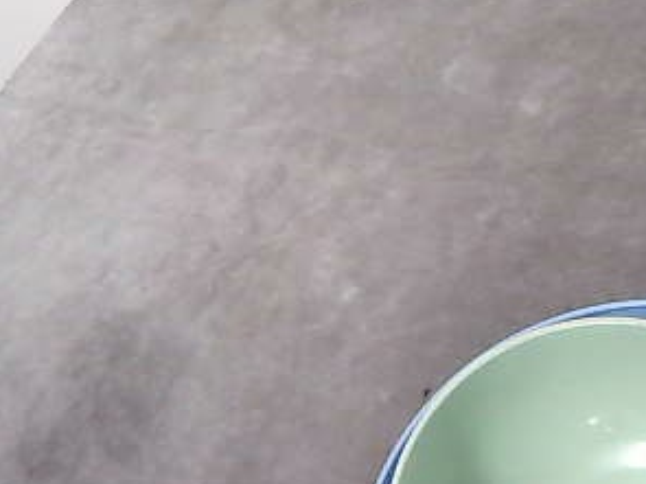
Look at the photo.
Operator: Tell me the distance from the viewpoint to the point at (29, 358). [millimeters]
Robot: 602 millimeters
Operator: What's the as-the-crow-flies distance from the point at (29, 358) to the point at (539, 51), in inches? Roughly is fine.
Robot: 14 inches
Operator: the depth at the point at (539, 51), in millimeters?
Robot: 531 millimeters
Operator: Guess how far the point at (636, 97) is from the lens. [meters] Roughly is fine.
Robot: 0.48 meters
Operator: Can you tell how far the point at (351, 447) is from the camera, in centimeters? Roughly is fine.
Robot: 44 centimeters
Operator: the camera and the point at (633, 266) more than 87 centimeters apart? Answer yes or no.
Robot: no
